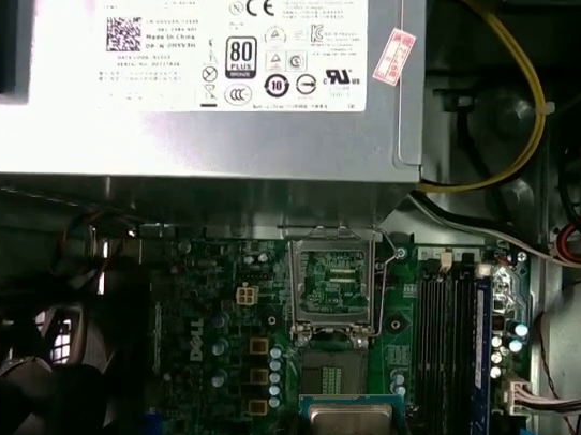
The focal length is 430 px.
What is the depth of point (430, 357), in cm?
25.4
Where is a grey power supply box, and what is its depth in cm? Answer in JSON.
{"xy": [285, 101], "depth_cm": 11.8}
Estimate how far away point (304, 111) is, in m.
0.118
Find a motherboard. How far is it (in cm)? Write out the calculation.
Pixel: (285, 340)
Edges: (151, 363), (498, 377)
Apparent size = sqrt((498 - 151)^2 + (377 - 363)^2) = 347 px
True size: about 20.8 cm
Distance from the camera = focal length * true size / apparent size = 430 * 20.8 / 347 = 25.8 cm
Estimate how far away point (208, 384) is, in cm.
26.0
